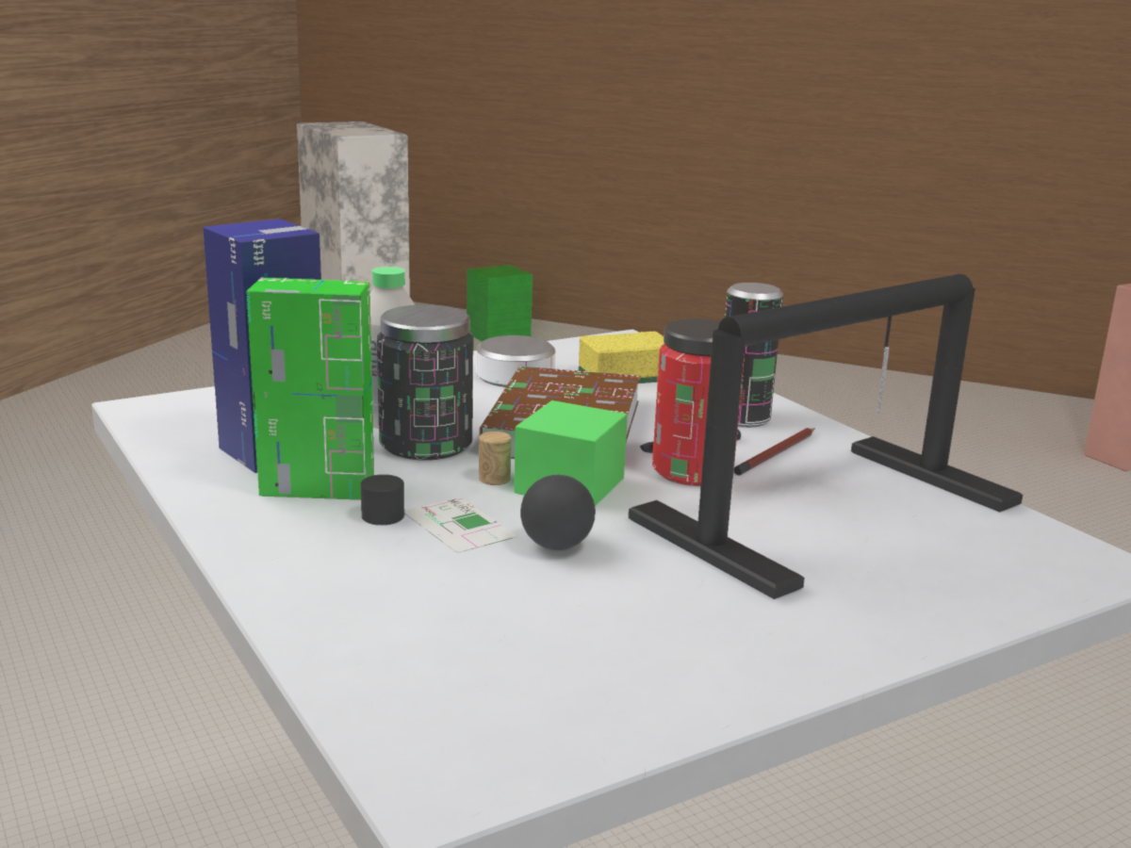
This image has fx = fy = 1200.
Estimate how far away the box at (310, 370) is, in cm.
97.9
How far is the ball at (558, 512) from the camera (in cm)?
88.0
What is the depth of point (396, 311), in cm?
106.3
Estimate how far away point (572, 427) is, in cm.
98.1
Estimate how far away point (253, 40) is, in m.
4.349
